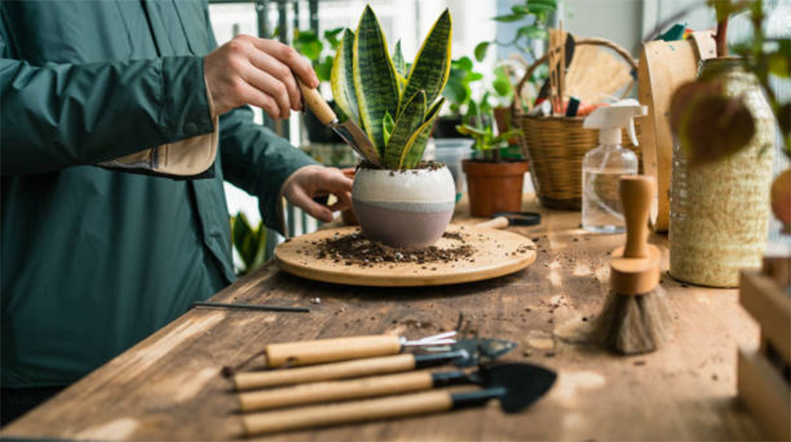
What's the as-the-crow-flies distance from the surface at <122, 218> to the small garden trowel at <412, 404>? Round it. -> Straight line: 0.7 metres.
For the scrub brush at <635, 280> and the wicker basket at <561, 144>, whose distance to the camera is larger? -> I'd go with the wicker basket.
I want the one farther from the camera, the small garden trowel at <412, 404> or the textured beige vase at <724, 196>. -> The more distant is the textured beige vase.
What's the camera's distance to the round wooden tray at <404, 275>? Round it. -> The depth is 1.2 metres.
